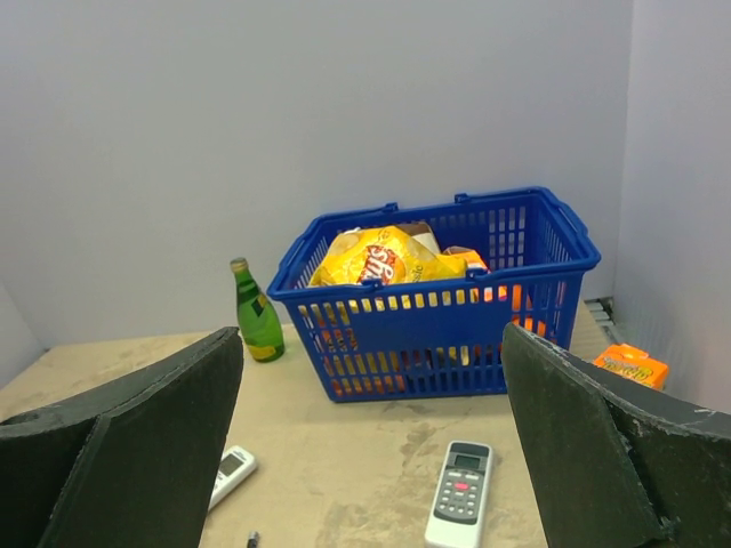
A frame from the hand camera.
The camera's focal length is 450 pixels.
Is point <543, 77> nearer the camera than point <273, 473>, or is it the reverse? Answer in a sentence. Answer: Point <273, 473> is closer to the camera.
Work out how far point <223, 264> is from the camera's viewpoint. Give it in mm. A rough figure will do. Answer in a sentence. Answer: Its depth is about 858 millimeters.
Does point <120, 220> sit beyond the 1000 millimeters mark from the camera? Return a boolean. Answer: false
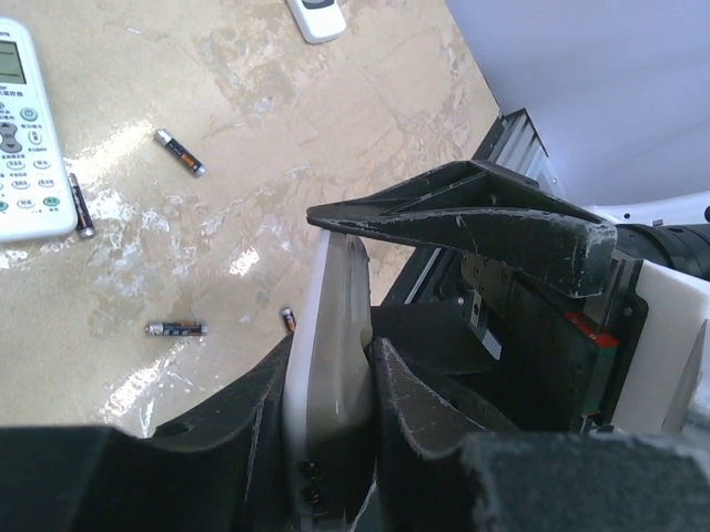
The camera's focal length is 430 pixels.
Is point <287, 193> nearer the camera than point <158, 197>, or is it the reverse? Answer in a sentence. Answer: Point <158, 197> is closer to the camera.
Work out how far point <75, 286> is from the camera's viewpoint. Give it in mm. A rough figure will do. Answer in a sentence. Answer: Its depth is about 283 millimeters.
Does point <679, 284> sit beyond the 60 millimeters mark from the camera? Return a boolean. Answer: true
